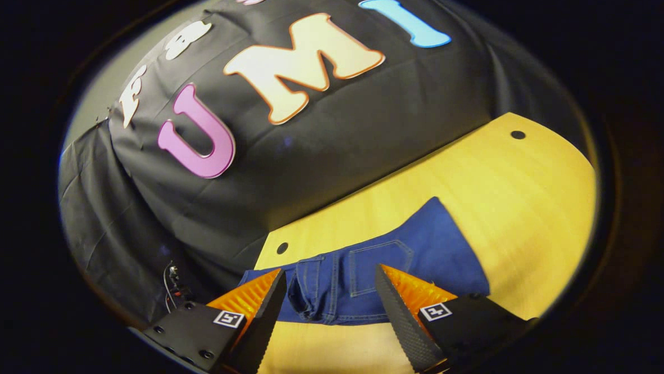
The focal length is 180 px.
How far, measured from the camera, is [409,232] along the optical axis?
1.048 ft

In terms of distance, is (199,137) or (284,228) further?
(284,228)

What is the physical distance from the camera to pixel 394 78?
388 millimetres

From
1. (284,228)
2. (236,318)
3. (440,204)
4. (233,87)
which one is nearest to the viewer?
(236,318)

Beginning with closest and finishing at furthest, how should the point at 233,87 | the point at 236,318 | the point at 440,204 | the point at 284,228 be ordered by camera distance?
the point at 236,318, the point at 440,204, the point at 233,87, the point at 284,228

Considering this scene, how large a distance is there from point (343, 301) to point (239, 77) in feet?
2.202

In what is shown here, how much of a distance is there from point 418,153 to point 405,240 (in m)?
0.336

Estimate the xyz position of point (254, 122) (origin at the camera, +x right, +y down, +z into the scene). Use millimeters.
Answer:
(-221, -214, 455)

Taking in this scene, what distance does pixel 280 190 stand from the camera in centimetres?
58.9

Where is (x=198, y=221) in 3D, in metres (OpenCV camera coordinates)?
(-0.618, 0.173, 0.651)

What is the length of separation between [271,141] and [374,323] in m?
0.557

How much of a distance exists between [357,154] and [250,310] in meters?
0.499

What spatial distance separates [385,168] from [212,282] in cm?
106.1

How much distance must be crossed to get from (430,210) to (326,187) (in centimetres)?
34.9

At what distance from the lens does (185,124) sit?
0.420 m

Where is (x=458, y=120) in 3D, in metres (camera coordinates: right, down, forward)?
(0.399, -0.243, 0.430)

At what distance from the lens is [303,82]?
404mm

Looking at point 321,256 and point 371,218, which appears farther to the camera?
point 371,218

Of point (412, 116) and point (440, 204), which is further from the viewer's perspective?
point (412, 116)

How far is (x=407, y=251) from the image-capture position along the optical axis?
286 millimetres

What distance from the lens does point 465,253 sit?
0.643 feet

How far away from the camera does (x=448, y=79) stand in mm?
359

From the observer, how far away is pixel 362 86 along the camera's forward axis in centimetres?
40.9
